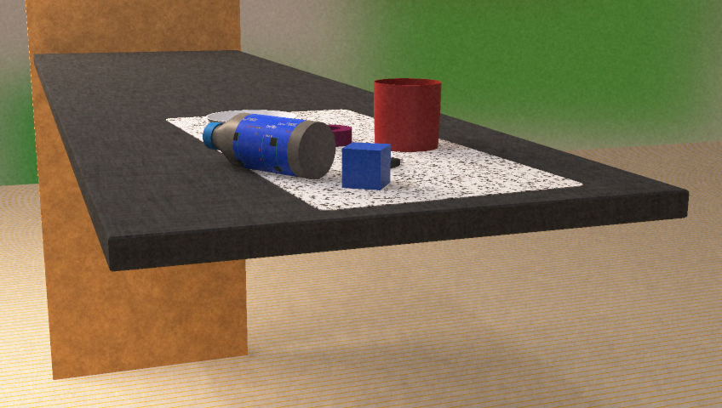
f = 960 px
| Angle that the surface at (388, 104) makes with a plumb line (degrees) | 1 |
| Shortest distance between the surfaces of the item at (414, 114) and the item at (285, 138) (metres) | 0.15 |
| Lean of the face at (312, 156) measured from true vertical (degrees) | 0 |
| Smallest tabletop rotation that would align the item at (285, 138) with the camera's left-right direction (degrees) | 38 |
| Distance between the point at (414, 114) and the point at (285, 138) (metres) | 0.22 |
